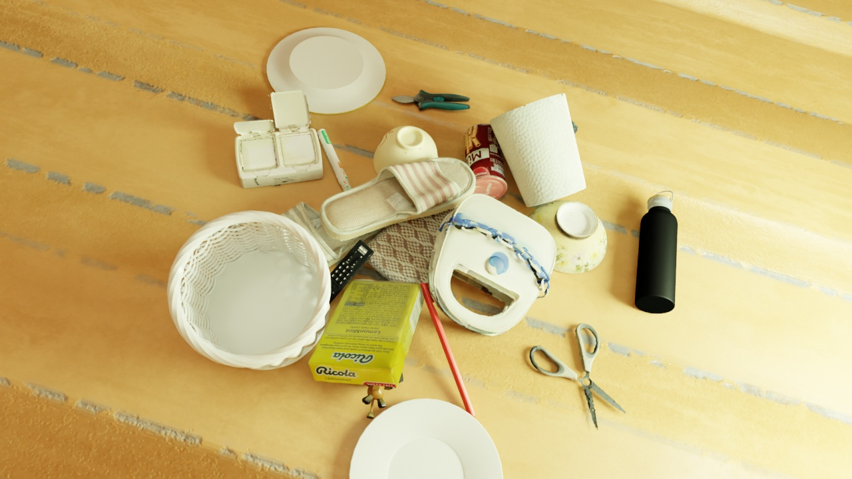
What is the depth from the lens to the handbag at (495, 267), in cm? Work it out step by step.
Edges: (519, 212), (458, 324)
Actual span parallel to the image plane ~ 19.6 cm
Span in the image = sqrt((519 - 458)**2 + (324 - 212)**2) = 128 px
Focal length ~ 610 px
Depth = focal length * actual span / span in the image = 610 * 19.6 / 128 = 93.4 cm
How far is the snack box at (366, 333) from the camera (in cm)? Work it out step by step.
Edges: (314, 378), (419, 284)
Actual span parallel to the image plane ~ 20.1 cm
Span in the image = sqrt((419 - 314)**2 + (378 - 284)**2) = 141 px
Depth = focal length * actual span / span in the image = 610 * 20.1 / 141 = 87.0 cm
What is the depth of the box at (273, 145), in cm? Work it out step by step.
Edges: (278, 92), (278, 185)
Actual span parallel to the image plane ~ 15.9 cm
Span in the image = 185 - 92 = 93 px
Depth = focal length * actual span / span in the image = 610 * 15.9 / 93 = 104.3 cm
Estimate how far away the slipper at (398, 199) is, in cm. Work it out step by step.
Edges: (321, 220), (474, 173)
Actual span parallel to the image plane ~ 25.4 cm
Span in the image = sqrt((474 - 321)**2 + (220 - 173)**2) = 160 px
Depth = focal length * actual span / span in the image = 610 * 25.4 / 160 = 96.8 cm
